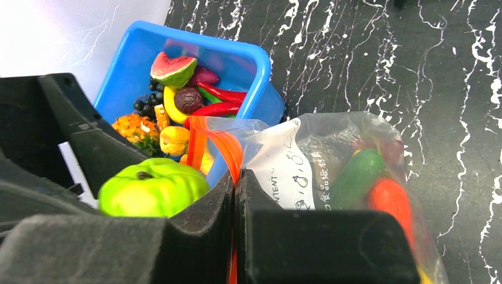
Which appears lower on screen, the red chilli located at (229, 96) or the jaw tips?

the jaw tips

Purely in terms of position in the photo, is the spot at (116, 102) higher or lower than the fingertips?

higher

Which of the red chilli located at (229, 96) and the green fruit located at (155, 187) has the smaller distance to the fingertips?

the green fruit

